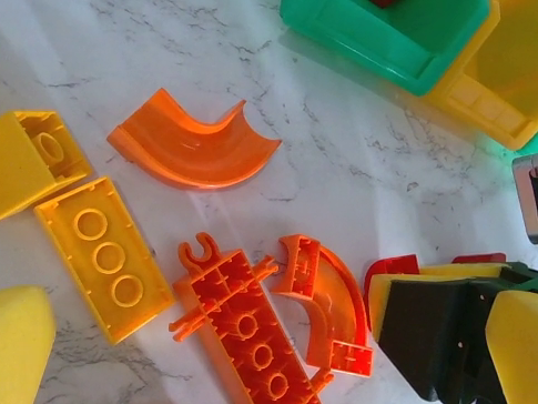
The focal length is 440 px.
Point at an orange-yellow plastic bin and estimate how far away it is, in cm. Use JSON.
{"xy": [513, 77], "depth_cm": 37.7}
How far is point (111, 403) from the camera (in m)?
0.18
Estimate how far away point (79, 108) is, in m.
0.20
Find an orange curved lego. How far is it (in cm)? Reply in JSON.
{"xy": [186, 152], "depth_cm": 21.1}
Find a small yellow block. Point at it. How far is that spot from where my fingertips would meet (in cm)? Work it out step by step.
Where the fingertips would meet: pixel (270, 311), depth ≈ 9.5 cm
Small yellow block: pixel (88, 222), depth ≈ 18.2 cm
Ahead = object depth − fingertip depth = 18.2 − 9.5 = 8.7 cm
Right of the fingertips ≈ -7.6 cm
Down from the fingertips ≈ -1.0 cm
Total distance = √(ahead² + right² + down²) = √(8.7² + (-7.6)² + (-1.0)²) = 11.6 cm
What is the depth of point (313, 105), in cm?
28.2
